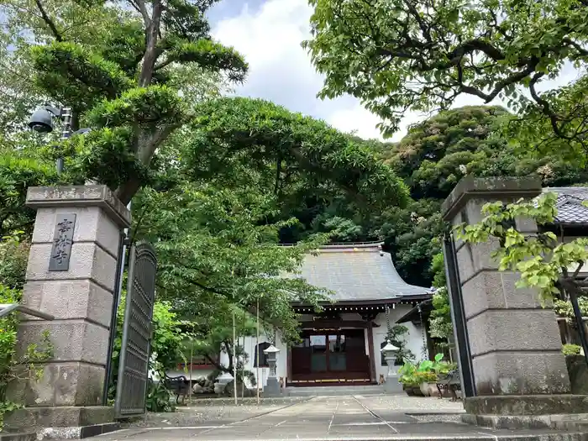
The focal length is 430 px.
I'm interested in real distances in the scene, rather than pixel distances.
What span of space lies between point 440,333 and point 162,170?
8.29 meters

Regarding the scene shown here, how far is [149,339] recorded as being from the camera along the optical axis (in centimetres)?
514

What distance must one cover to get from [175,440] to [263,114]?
3.51 metres

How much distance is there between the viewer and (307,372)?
17.6 m

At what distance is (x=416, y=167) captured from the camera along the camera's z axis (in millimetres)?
28984

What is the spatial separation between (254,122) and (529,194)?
299cm

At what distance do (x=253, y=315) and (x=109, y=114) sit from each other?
8119mm

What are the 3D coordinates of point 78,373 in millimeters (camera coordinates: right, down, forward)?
(-1808, 1283, 3578)

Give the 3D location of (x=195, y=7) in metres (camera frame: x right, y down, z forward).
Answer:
(-1.54, -3.31, 6.65)

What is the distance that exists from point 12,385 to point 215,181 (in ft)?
12.5

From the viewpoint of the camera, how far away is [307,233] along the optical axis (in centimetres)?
2820

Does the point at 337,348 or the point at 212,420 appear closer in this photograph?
the point at 212,420

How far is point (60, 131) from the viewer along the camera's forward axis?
8508 mm

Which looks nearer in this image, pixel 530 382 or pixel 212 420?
pixel 530 382

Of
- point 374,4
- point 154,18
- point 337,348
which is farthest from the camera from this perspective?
point 337,348

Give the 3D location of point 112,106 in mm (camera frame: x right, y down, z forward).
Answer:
(-2010, -1269, 4734)

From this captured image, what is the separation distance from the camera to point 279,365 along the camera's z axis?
17203 mm

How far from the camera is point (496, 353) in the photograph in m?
3.62

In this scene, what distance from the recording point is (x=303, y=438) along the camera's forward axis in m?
2.77

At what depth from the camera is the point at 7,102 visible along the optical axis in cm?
990

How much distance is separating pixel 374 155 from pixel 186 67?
649cm

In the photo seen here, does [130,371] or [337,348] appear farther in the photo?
[337,348]

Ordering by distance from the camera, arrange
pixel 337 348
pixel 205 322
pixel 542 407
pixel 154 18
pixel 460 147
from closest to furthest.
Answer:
pixel 542 407, pixel 154 18, pixel 205 322, pixel 337 348, pixel 460 147
